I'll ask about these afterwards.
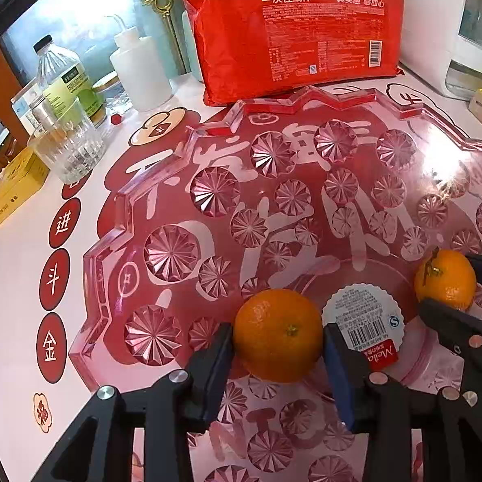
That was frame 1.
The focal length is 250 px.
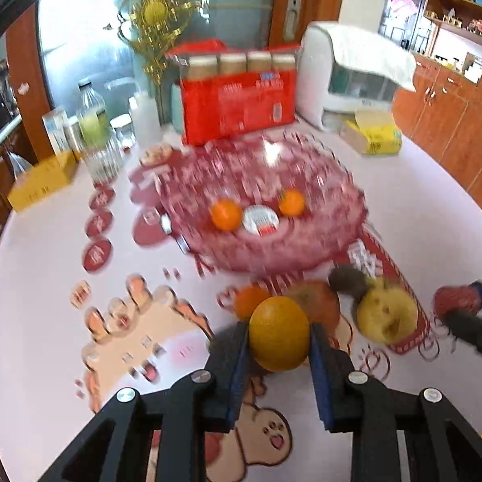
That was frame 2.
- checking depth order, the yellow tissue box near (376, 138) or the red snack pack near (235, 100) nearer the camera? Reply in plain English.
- It's the red snack pack.
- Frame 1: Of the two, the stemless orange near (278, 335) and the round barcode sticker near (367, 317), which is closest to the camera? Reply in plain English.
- Should be the stemless orange.
